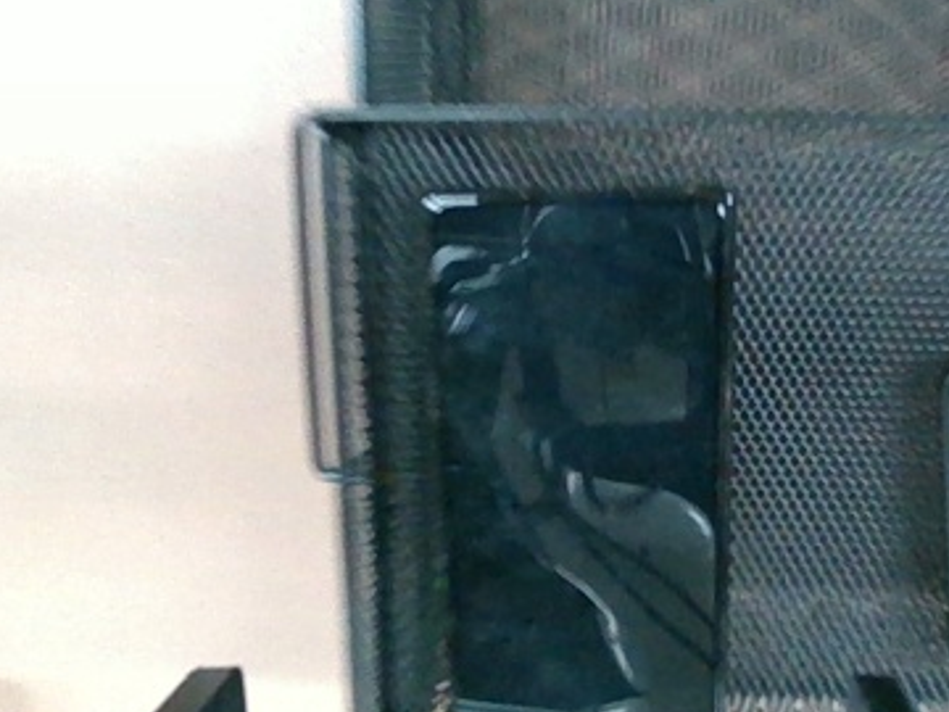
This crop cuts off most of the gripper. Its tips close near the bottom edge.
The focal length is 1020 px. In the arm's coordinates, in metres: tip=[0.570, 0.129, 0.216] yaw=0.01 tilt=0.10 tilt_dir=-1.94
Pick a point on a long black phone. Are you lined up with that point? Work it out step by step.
Long black phone: pixel (583, 486)
Spot straight below the gripper: (588, 502)
Error right in the image ≈ -0.001 m
Error up in the image ≈ 0.004 m
Image right, in the arm's axes = (cos(yaw), sin(yaw)) = (cos(0.01), sin(0.01)) = (1.000, 0.010)
Image up, in the arm's axes = (-sin(yaw), cos(yaw)) = (-0.010, 1.000)
Move = error right · image right + error up · image up = -0.001 · (1.000, 0.010) + 0.004 · (-0.010, 1.000) = (-0.001, 0.004) m
Goal = tip + move = (0.570, 0.129) + (-0.001, 0.004) = (0.569, 0.133) m
Length of the move = √((-0.001)² + 0.004²) = 0.004 m
Lined up (within 0.02 m)? 0.004 < 0.02, so yes
